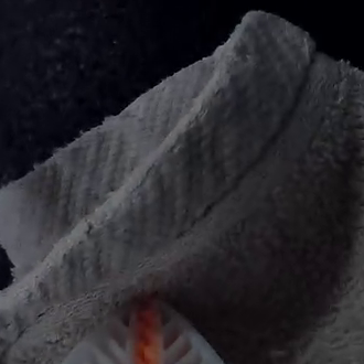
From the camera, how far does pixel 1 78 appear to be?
25.0 cm

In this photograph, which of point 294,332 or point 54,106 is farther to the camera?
point 54,106

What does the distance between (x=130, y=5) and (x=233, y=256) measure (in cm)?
12.7

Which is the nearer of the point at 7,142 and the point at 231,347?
the point at 231,347

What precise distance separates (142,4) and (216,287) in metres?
0.13

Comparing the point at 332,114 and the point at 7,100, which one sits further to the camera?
the point at 7,100

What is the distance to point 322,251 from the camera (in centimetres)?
12.9

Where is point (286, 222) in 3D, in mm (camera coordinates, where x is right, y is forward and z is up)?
(22, 128, -8)

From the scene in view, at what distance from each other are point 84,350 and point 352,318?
58mm

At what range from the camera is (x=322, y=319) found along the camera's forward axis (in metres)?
0.13

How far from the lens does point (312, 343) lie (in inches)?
5.12

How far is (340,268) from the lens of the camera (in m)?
0.13

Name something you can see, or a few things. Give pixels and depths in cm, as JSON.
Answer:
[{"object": "towel", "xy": [294, 190], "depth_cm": 12.6}]

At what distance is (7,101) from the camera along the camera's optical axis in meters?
0.24

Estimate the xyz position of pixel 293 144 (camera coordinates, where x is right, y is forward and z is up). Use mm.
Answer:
(23, 123, 8)

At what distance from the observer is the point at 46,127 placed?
0.22 meters

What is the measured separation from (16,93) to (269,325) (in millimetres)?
153

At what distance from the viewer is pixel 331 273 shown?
0.13 metres
